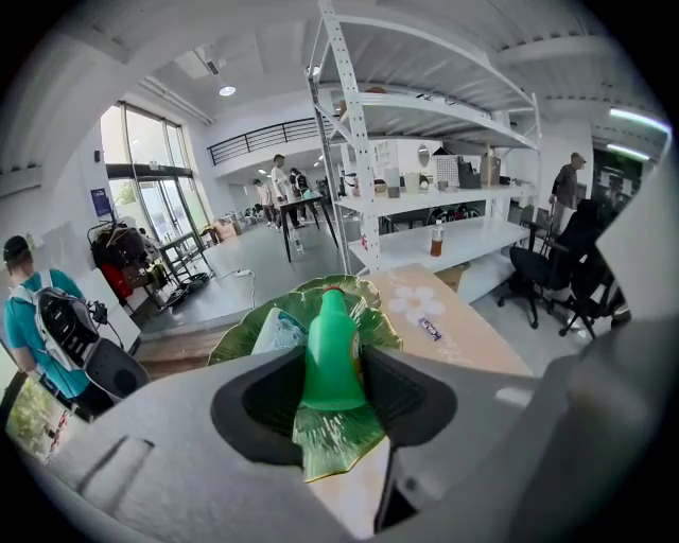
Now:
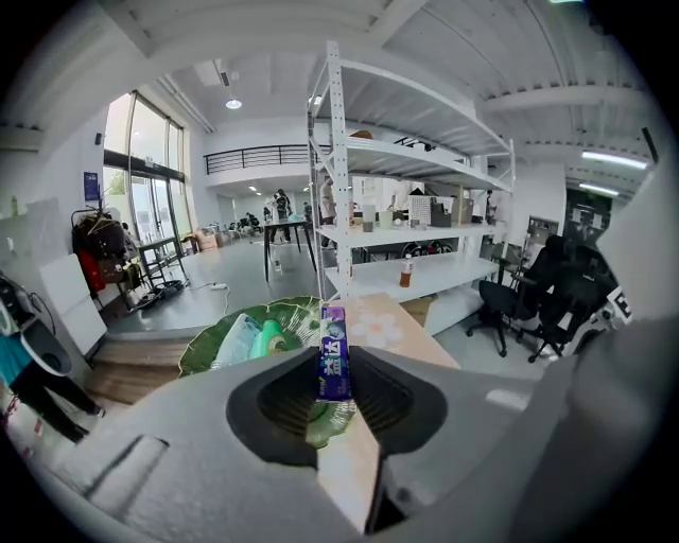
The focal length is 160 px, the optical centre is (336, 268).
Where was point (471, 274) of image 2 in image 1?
[500, 240]
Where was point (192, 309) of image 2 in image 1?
[221, 298]
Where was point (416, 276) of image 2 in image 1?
[446, 244]
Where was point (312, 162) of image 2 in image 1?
[322, 131]
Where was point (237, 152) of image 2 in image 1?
[240, 137]
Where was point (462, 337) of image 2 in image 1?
[493, 308]
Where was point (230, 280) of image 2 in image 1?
[254, 265]
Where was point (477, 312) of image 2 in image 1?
[508, 281]
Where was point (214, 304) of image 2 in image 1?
[242, 291]
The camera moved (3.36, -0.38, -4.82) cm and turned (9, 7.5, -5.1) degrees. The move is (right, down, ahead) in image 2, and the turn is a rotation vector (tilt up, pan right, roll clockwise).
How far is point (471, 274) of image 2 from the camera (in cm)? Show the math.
Same point in image 1: (500, 240)
Lens distortion: too large to triangulate
Depth ≈ 119.5 cm
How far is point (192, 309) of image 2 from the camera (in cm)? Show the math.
Same point in image 1: (221, 298)
Lens distortion: too large to triangulate
Depth ≈ 142.9 cm
